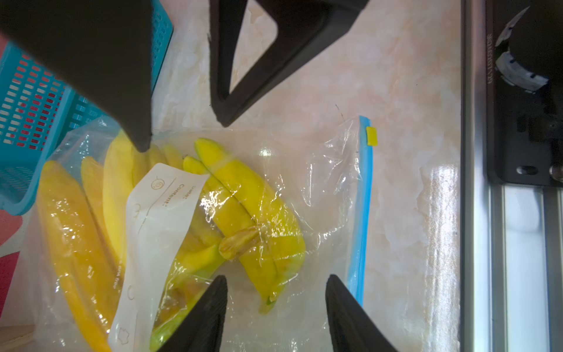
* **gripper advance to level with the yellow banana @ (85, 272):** 4.2 cm
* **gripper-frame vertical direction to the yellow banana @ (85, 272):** down
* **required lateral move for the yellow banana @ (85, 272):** left
